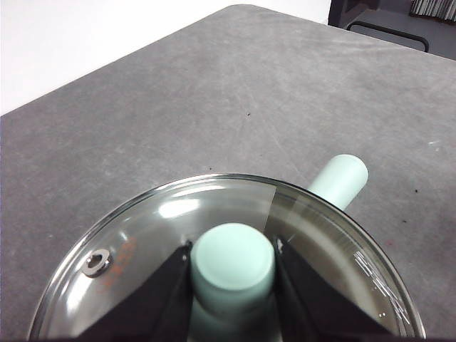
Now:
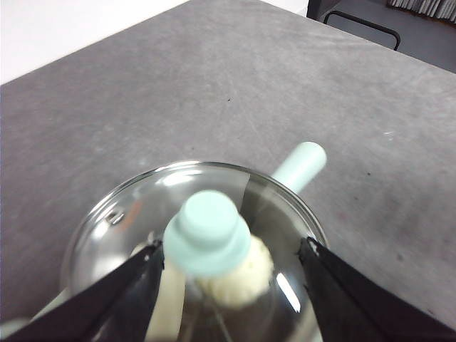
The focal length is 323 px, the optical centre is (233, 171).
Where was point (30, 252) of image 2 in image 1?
[29, 293]
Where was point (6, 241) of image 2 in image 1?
[4, 280]
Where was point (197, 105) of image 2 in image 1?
[215, 122]
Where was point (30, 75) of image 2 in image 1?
[42, 99]
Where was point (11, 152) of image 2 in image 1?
[16, 180]
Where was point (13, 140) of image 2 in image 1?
[19, 167]
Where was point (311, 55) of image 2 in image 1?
[337, 62]
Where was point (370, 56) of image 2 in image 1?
[403, 60]
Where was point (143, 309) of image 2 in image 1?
on the gripper
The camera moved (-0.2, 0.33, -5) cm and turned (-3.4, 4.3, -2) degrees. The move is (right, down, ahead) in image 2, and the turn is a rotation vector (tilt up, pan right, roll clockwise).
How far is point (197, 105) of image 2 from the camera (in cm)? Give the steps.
Same point in image 1: (215, 122)
Lens distortion: small
Without the rotation = (215, 122) rotated by (3.4, -4.3, 2) degrees = (192, 101)
Disparity in x = 192 - 197 = -5 px, too small to triangulate
Depth: about 51.0 cm
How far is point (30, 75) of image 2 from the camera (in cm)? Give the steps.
Same point in image 1: (42, 99)
Lens distortion: small
Without the rotation = (42, 99) rotated by (3.4, -4.3, 2) degrees = (7, 67)
Disparity in x = 7 - 30 = -23 px
Pixels from centre = 7 - 233 = -226 px
Depth = (focal length * move right - pixels from centre * move ahead) / disparity = (323 * (-0.2) - (-226) * (-5)) / (-23) = (-64.6 - 1130) / (-23) = -1194.6 / (-23) = 51.9 cm
